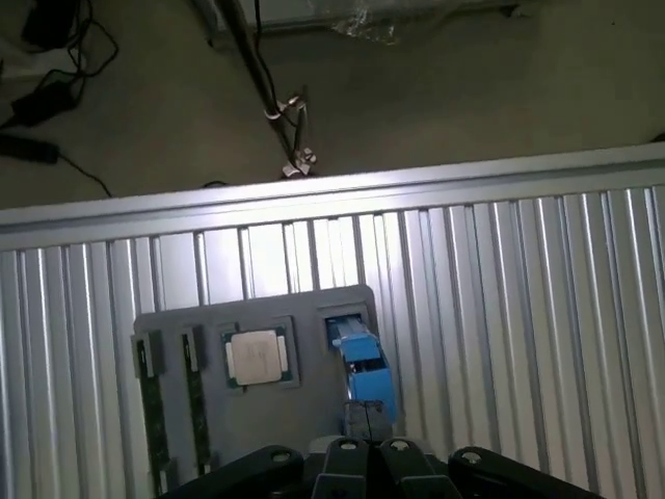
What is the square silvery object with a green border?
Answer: It is a computer processor (CPU).
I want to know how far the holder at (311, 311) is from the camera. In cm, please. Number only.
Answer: 34.5
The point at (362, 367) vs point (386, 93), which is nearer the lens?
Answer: point at (362, 367)
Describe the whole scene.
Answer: A grey tray holding computer parts, including a square chip and two green sticks, sits on a ribbed metal surface, with a blue item at its right side. Black gripper parts show at the bottom edge. Beyond the metal surface is a dim floor with black cables and some clear plastic.
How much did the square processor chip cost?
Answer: Can't tell from the photo.
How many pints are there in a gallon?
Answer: Eight pints.
